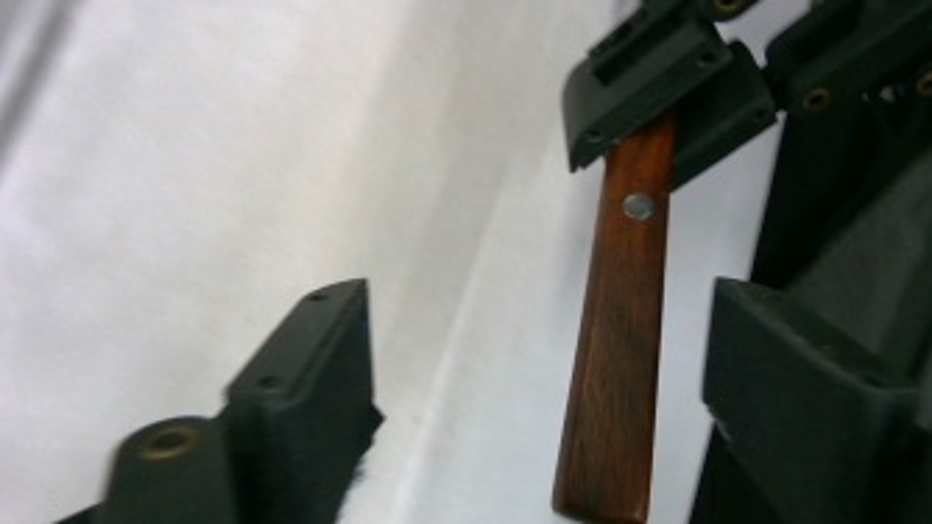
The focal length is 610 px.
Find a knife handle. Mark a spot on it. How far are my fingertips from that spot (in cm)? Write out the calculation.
Where the fingertips would meet: at (542, 319), depth ≈ 11.4 cm
Knife handle: at (606, 438), depth ≈ 10.3 cm
Forward = object depth - fingertip depth = 10.3 - 11.4 = -1.1 cm
Right of the fingertips ≈ 1.0 cm
Down from the fingertips ≈ 2.0 cm
Distance = √(forward² + right² + down²) = √((-1.1)² + 1.0² + 2.0²) = 2.5 cm
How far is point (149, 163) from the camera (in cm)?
18.0
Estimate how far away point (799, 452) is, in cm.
7.9
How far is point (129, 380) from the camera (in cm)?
17.1
